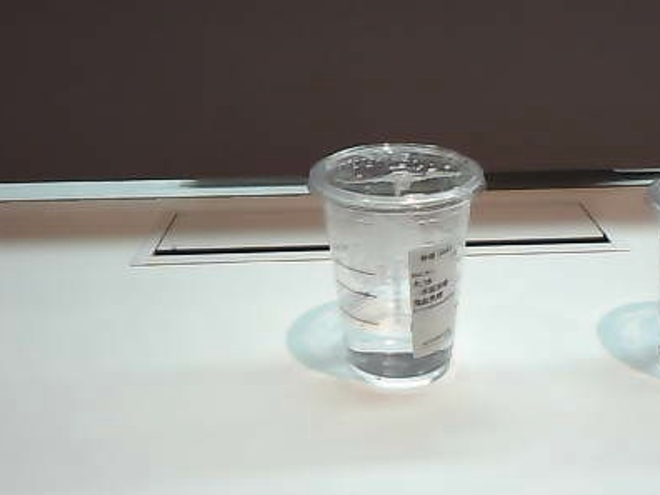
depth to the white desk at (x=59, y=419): 0.44 meters
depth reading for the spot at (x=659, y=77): 0.68 meters
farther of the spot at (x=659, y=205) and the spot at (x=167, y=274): the spot at (x=167, y=274)
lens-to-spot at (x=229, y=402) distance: 0.44 meters
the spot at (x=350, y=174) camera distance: 0.42 meters
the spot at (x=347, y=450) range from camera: 0.39 meters
